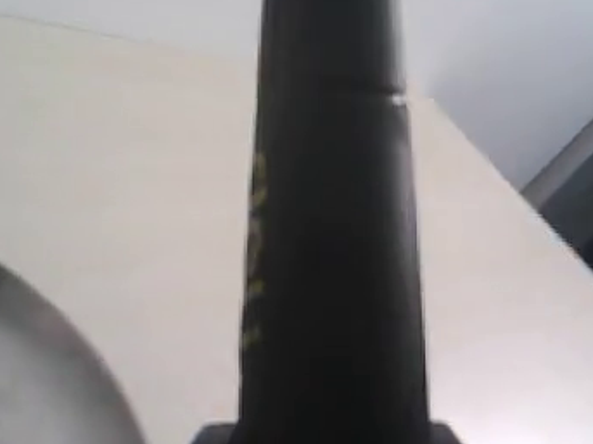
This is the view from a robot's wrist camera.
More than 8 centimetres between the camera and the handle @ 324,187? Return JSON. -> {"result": true}
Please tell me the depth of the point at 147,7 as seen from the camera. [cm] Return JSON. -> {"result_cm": 61.7}
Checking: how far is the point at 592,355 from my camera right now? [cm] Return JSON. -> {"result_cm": 74.3}
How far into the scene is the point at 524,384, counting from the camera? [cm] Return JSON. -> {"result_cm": 62.4}
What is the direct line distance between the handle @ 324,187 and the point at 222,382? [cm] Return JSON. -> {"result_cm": 34.1}
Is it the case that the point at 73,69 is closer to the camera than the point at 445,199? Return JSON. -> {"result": true}
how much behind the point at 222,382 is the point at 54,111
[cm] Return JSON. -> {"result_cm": 9.8}
